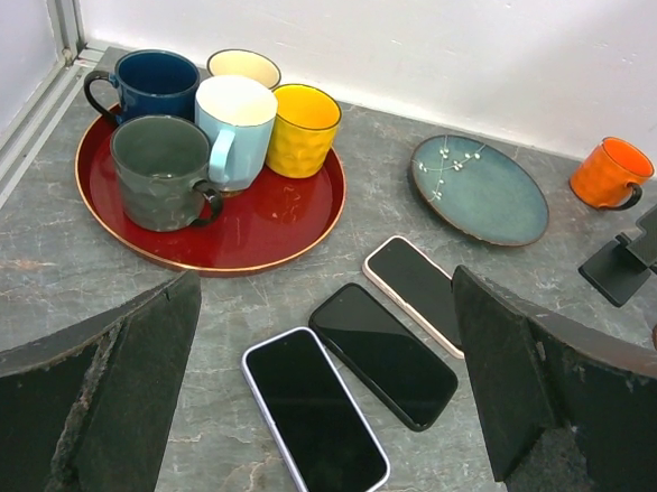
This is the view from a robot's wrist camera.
**Question:** Find: distance between gripper tips and the phone at <331, 449>. Write numbers in words.
**Answer:** eleven inches

